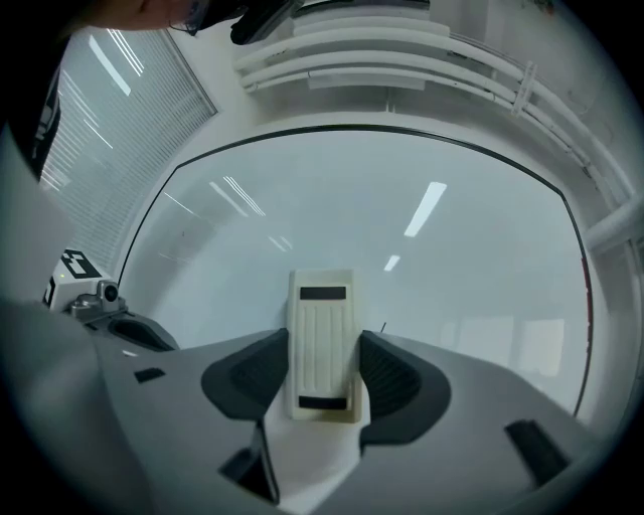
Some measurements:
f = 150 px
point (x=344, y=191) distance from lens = 7.1 inches
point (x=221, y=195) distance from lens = 9.4 inches
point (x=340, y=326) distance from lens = 3.6 inches
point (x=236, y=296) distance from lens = 6.4 inches
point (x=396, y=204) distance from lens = 6.3 inches
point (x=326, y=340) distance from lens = 3.6 inches
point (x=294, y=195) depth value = 7.7 inches
